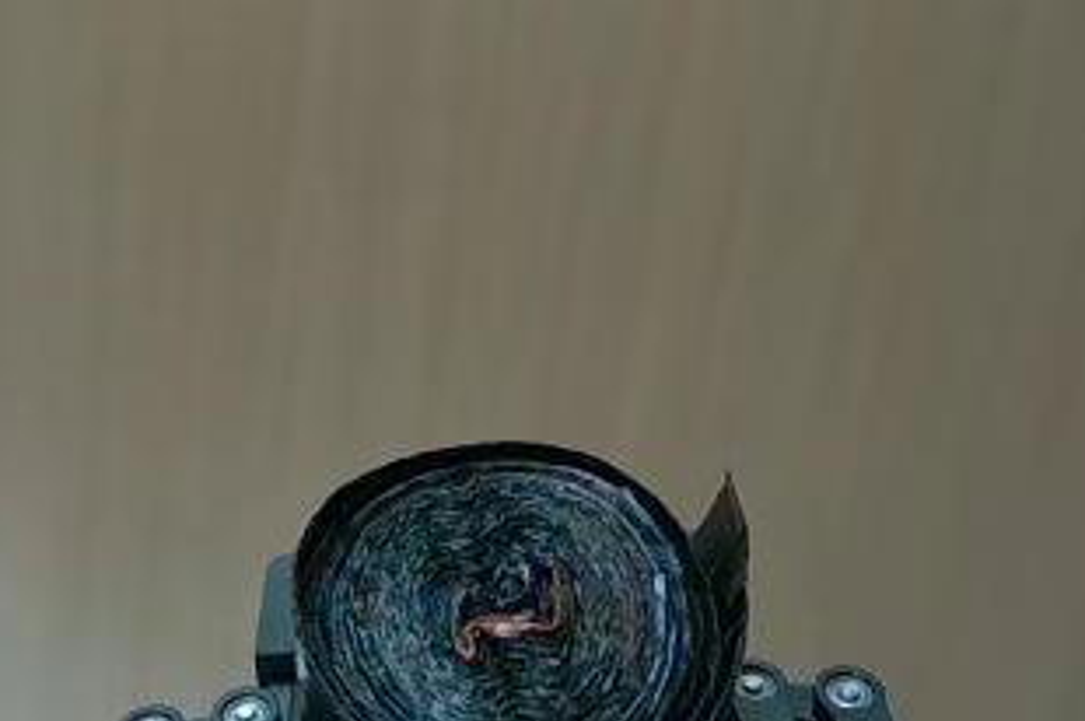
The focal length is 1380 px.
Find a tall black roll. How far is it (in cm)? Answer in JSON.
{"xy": [523, 642], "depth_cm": 13.0}
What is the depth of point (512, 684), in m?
0.126
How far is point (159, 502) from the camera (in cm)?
47.2
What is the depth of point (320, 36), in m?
0.417
